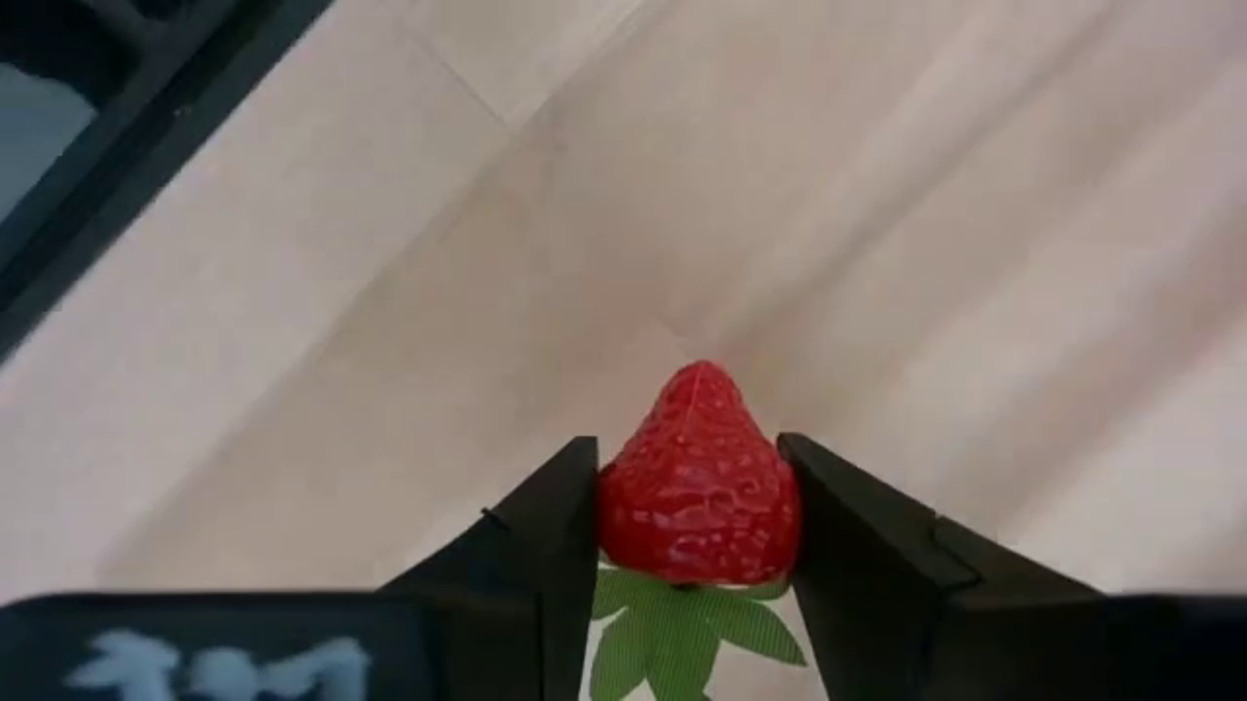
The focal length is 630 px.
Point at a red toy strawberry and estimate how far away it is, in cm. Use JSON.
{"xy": [698, 505], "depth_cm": 8.5}
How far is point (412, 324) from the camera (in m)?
0.134
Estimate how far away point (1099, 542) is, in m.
0.142
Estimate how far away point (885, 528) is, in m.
0.069
